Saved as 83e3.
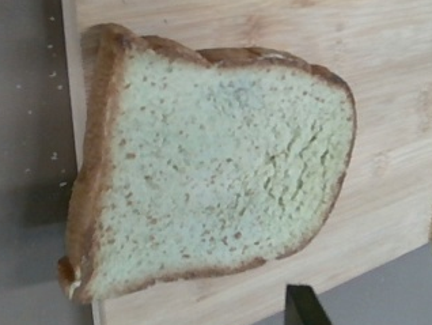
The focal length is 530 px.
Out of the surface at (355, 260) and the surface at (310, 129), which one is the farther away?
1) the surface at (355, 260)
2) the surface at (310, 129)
1)
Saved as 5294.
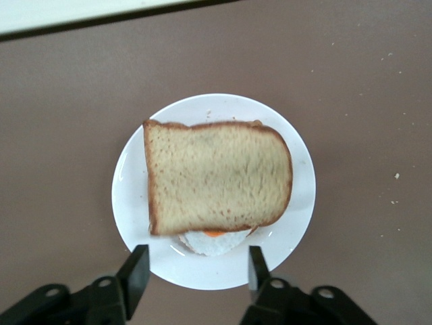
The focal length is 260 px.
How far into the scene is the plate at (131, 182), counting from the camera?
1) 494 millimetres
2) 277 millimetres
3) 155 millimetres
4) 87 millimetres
2)
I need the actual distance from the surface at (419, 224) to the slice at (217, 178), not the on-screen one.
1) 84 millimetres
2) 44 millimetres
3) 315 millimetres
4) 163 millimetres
3)
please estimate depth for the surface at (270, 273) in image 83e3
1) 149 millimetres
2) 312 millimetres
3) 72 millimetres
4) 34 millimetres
2)
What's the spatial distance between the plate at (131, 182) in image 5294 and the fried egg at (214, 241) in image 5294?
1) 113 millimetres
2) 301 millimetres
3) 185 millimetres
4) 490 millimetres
1)
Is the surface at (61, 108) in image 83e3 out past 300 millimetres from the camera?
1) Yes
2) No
2)
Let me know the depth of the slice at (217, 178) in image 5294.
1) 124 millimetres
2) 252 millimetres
2)
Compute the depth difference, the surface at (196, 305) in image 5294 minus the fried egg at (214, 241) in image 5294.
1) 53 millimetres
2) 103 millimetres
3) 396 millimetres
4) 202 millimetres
1)
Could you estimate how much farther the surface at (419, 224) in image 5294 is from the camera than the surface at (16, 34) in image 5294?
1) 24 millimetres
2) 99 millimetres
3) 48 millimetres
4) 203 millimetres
2)
